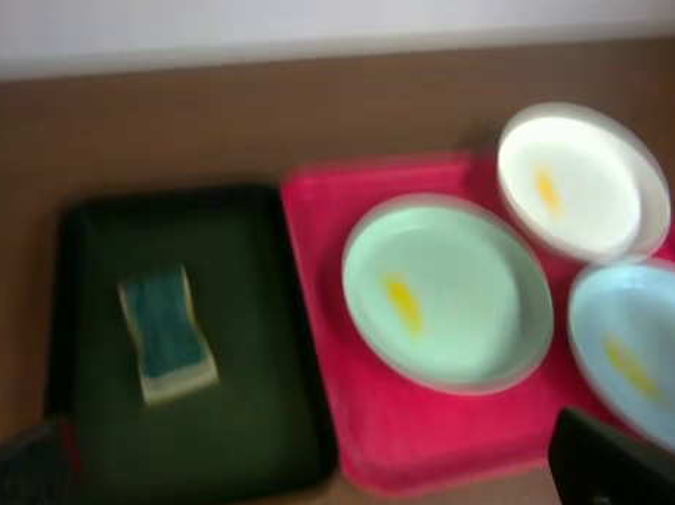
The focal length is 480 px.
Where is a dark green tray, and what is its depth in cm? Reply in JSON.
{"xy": [235, 443], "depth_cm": 34.8}
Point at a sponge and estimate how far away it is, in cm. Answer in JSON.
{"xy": [176, 361], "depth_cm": 34.9}
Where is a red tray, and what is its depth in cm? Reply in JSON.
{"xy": [429, 440], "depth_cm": 36.6}
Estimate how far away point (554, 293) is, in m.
0.453
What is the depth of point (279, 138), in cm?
53.0
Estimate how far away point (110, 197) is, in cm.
41.7
